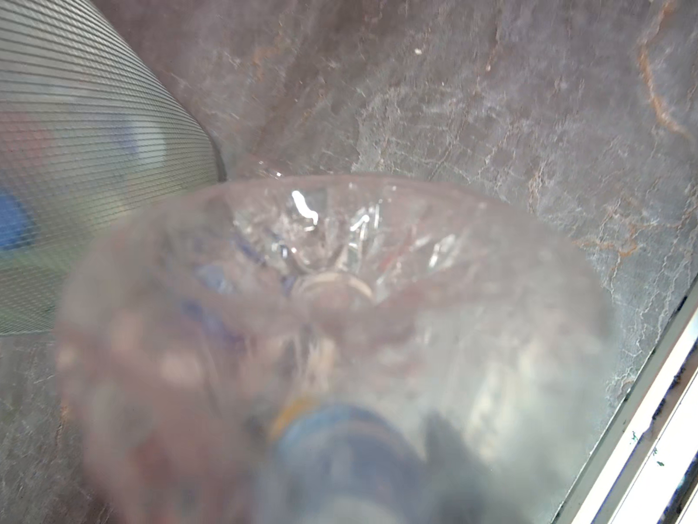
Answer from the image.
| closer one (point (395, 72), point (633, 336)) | Point (633, 336) |
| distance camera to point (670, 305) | 21.6 centimeters |
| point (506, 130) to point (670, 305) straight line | 16.9 centimeters |
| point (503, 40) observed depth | 26.5 centimeters |
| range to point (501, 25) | 26.7 centimeters |
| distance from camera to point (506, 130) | 25.2 centimeters |
